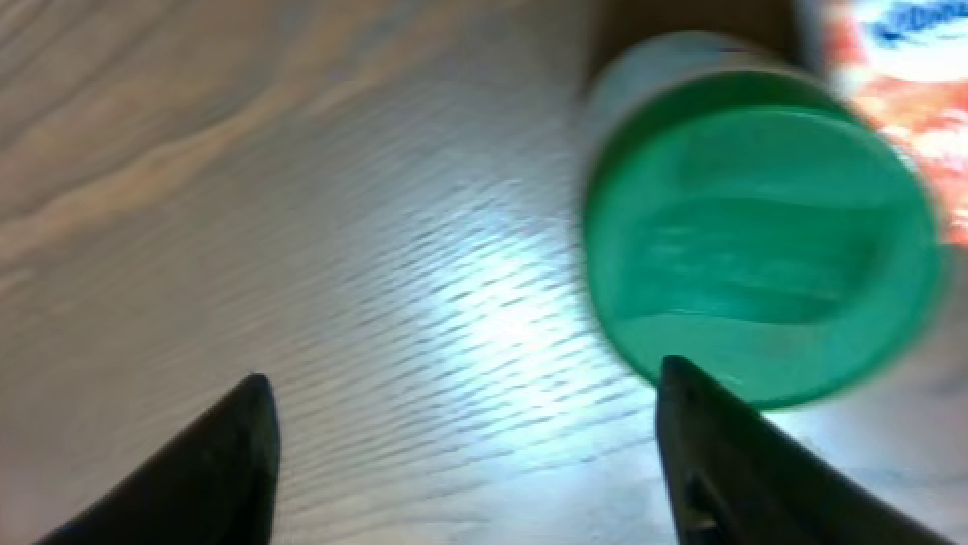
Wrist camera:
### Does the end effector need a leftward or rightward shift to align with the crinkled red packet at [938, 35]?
right

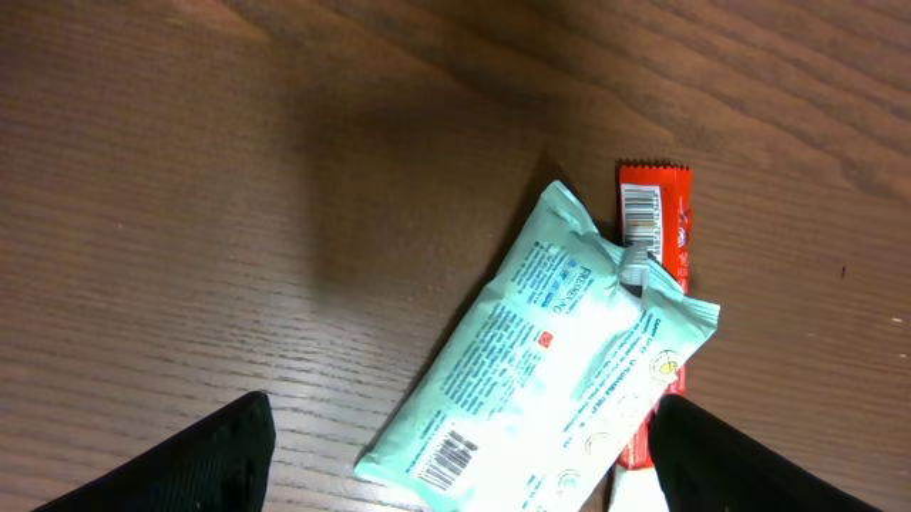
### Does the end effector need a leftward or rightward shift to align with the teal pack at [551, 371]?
right

